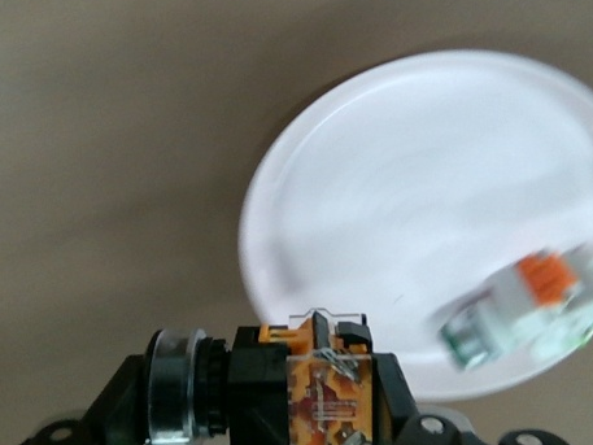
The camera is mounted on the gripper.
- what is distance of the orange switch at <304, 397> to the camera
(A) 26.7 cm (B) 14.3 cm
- (B)
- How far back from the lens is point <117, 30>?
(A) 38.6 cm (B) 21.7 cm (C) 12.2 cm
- (B)
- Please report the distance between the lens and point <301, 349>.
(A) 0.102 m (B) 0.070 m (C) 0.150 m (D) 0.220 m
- (C)
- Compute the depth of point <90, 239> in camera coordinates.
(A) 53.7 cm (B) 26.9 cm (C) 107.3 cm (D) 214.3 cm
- (B)
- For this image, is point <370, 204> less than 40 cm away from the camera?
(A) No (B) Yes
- (B)
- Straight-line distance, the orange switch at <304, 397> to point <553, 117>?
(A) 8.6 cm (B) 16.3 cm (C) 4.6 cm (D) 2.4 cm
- (B)
